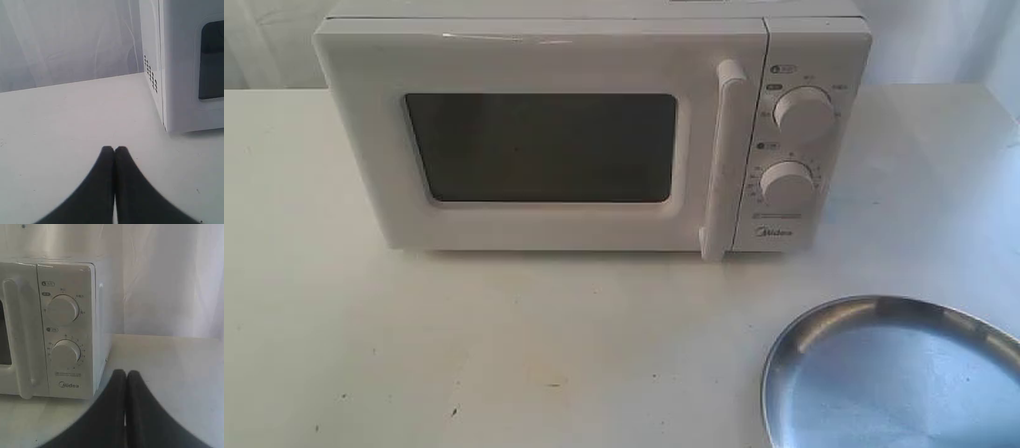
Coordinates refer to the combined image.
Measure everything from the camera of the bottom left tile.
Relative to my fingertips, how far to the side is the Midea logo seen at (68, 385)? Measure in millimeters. left by 82 millimeters
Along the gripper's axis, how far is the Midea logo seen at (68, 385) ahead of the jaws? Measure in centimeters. about 18.7 centimeters
